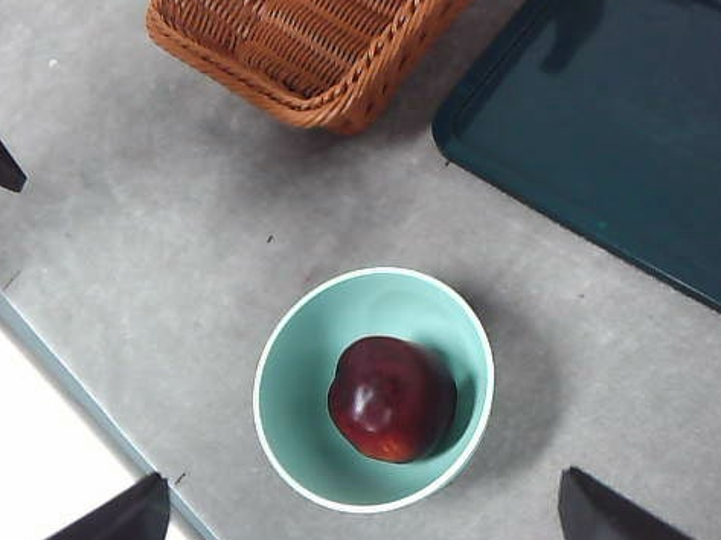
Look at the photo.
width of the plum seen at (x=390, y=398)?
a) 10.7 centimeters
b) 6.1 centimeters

b

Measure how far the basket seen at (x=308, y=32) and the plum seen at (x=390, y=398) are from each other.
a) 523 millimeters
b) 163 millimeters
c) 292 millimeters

c

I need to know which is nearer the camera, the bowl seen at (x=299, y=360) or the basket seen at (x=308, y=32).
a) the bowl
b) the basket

a

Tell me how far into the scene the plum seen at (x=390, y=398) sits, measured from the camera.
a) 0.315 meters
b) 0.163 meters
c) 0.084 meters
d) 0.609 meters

a

